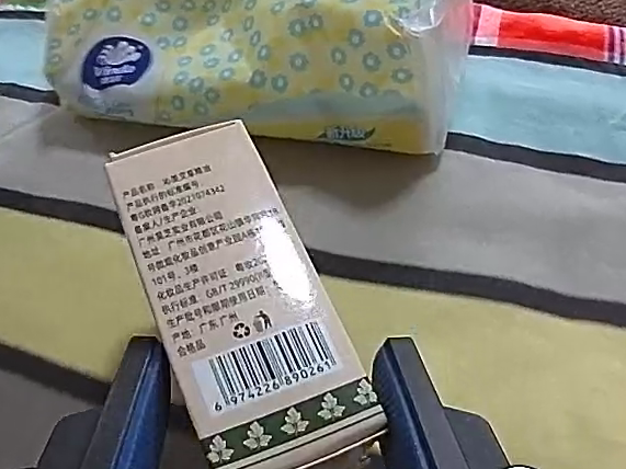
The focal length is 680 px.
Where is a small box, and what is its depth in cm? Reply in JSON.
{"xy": [275, 387], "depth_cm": 11.0}
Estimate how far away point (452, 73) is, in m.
0.195
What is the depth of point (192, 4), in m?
0.217
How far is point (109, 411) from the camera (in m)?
0.096
